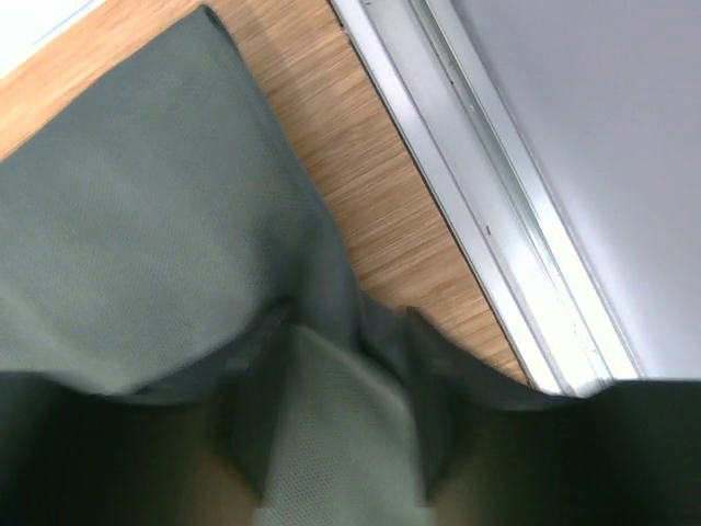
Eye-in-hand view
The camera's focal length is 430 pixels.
1. What is the lateral distance, with direction, from the gripper tips to the grey cloth at (164, 214)? In mm, please.
left: 67 mm
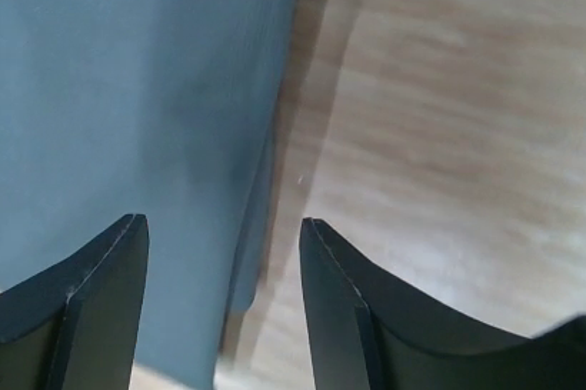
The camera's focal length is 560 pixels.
2. What is the lateral distance, with direction, from the gripper tips to the grey cloth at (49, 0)? In mm, please.
left: 60 mm
